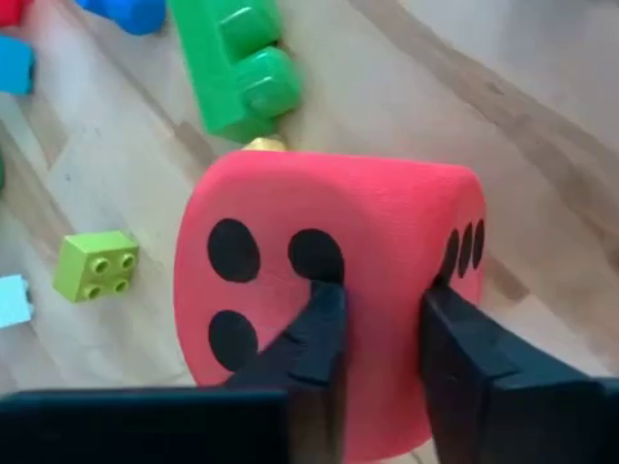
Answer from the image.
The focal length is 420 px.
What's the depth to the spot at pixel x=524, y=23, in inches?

4.9in

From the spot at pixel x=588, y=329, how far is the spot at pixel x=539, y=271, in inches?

0.9in

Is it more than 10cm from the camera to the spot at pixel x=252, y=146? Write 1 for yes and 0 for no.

1

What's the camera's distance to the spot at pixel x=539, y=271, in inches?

5.2in

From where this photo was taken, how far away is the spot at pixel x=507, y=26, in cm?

12.8cm

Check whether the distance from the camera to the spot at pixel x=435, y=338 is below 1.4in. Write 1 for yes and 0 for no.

0

